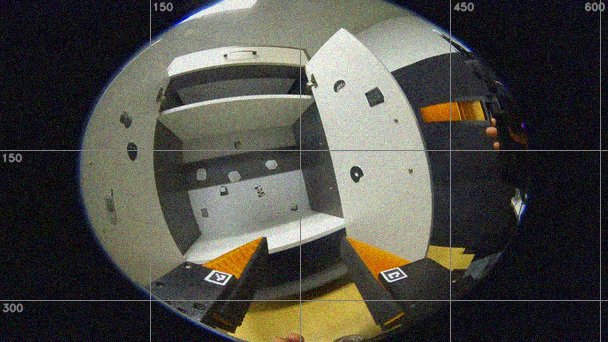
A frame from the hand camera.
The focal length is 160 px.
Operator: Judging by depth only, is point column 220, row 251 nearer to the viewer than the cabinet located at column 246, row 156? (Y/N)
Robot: Y.
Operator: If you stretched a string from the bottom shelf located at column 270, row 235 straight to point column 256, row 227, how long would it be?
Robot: 127 mm.
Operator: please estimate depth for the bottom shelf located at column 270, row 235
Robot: 407 mm.
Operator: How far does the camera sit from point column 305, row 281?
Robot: 348 mm.
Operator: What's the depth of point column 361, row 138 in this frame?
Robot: 285 mm.
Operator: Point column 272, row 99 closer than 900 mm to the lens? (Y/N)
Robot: Y.
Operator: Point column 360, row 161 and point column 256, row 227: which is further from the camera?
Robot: Point column 256, row 227.
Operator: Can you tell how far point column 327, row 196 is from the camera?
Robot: 474 mm.
